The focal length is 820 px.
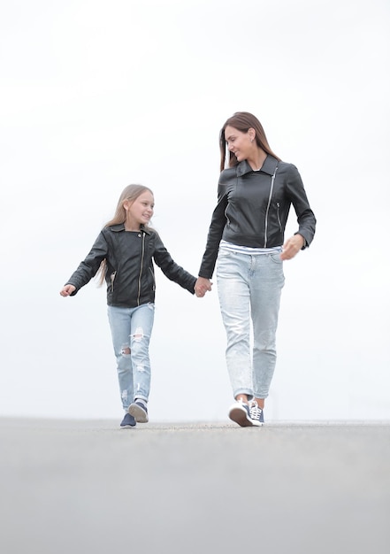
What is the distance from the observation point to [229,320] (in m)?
5.72

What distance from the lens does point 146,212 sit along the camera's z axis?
7.05m

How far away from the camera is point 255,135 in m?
5.92

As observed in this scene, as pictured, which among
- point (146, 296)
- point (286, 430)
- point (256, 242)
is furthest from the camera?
point (146, 296)

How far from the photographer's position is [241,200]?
577 cm

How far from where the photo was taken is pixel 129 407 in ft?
21.1

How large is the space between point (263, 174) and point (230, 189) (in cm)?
26

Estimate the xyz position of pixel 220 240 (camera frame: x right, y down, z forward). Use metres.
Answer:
(0.19, -0.27, 6.12)

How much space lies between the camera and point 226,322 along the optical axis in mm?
5746

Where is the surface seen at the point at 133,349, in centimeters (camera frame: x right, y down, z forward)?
(-50, 59, 668)

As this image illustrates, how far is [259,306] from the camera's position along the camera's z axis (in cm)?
590

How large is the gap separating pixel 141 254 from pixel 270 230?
5.06 ft

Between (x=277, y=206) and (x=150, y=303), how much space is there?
1634 mm

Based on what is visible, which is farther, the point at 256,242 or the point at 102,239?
the point at 102,239

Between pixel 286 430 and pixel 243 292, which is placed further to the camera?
pixel 243 292

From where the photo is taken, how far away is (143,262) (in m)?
6.95

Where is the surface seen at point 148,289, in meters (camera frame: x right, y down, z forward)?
(-0.39, 0.11, 6.90)

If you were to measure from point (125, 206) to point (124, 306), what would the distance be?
35.1 inches

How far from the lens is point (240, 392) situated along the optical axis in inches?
217

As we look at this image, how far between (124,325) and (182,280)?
2.09ft

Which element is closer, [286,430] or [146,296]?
[286,430]

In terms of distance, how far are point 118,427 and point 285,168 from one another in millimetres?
2486

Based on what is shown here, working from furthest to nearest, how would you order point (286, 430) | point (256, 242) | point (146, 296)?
point (146, 296)
point (256, 242)
point (286, 430)
